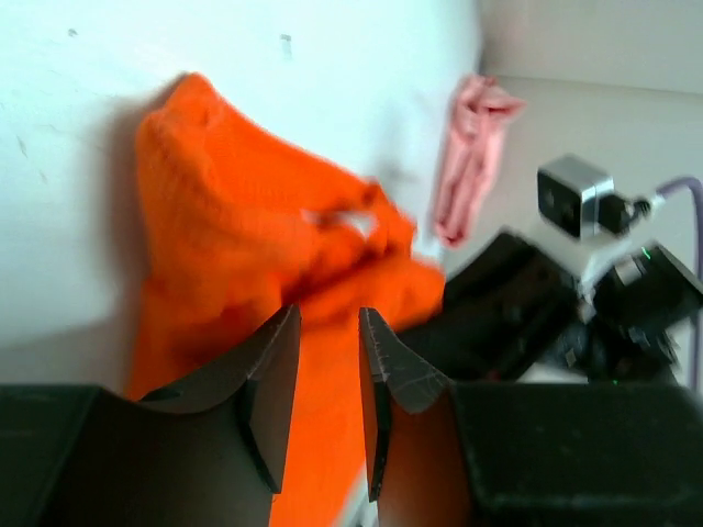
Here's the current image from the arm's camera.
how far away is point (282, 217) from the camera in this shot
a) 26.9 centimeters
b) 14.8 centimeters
b) 14.8 centimeters
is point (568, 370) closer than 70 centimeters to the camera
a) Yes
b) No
a) Yes
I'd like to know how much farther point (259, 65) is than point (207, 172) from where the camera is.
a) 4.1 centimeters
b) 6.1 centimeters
a) 4.1 centimeters
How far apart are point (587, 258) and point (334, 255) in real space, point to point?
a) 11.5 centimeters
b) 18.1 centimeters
b) 18.1 centimeters
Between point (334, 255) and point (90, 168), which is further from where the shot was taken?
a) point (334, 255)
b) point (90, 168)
a) point (334, 255)
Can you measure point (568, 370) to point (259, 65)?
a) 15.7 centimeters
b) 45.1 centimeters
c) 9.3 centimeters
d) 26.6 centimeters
d) 26.6 centimeters
